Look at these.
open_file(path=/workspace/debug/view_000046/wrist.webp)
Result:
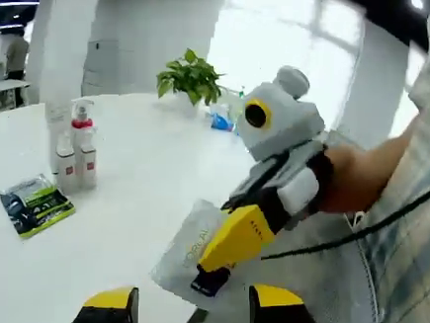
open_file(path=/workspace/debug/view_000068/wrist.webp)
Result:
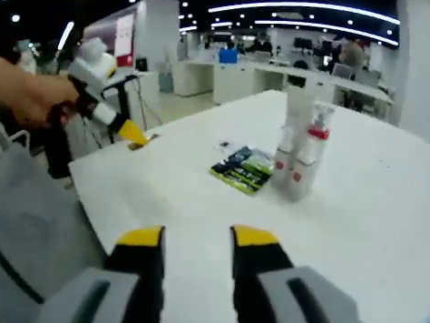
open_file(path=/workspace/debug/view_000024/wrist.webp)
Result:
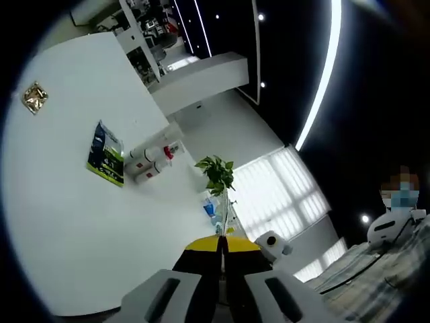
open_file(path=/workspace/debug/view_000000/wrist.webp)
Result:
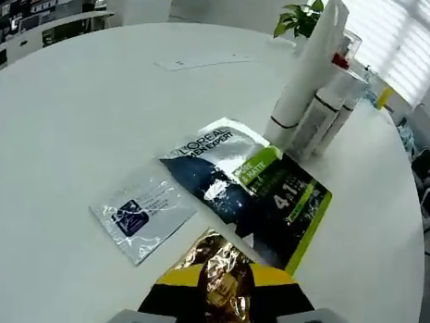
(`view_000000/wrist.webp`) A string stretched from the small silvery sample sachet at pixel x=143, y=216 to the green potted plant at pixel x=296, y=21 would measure 1093 mm.
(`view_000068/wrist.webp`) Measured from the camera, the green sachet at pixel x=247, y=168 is 403 mm away.
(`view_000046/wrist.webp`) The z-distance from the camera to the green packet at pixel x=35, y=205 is 253 mm.
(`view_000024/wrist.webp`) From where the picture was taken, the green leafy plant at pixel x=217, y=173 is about 1196 mm away.
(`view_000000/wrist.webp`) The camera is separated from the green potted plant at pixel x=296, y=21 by 753 mm.
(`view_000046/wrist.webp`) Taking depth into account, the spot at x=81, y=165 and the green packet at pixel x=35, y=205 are 115 mm apart.
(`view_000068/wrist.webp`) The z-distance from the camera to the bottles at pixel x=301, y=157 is 286 mm.
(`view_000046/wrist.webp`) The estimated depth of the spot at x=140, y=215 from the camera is 339 mm.
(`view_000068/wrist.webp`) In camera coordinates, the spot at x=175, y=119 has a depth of 2588 mm.
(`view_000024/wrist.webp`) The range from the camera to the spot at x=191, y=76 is 2168 mm.
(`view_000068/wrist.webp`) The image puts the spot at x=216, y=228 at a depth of 280 mm.
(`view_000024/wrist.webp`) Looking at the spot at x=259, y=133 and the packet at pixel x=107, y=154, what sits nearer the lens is the packet at pixel x=107, y=154.
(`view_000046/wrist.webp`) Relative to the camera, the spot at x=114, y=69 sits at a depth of 2758 mm.
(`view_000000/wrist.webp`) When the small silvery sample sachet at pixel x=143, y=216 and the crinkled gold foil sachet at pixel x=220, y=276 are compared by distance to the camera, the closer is the crinkled gold foil sachet.
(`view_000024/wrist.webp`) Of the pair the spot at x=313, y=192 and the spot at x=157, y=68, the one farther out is the spot at x=313, y=192.
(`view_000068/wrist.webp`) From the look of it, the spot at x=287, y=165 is 320 mm from the camera.
